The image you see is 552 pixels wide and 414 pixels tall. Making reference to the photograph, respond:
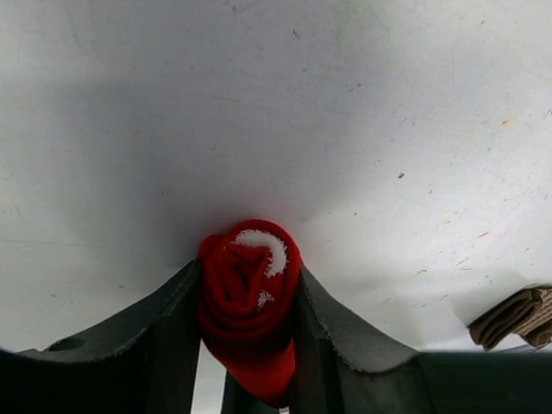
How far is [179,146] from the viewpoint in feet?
0.351

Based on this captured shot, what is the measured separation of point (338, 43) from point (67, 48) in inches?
2.40

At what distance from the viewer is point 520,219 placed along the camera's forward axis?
23.1 cm

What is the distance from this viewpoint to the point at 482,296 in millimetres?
324

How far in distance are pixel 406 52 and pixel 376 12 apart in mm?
17

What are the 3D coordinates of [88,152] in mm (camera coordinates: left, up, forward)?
(46, 13, 98)

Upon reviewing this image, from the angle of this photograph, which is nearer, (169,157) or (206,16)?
(206,16)

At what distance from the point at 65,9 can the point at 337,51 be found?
6.1 centimetres

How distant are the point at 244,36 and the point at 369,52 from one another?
0.035 metres

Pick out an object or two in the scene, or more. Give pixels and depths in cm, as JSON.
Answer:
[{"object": "red sock", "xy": [247, 294], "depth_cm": 12.9}]

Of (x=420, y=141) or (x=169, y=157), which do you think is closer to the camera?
(x=169, y=157)

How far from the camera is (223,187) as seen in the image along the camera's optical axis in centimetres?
12.4

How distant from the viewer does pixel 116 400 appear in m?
0.059

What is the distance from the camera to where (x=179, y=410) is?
10.1cm

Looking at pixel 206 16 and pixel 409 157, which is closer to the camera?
pixel 206 16

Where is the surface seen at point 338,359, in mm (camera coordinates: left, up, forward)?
(-10, -25, 65)

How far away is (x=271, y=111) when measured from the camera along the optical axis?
10.9cm

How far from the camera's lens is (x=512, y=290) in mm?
343
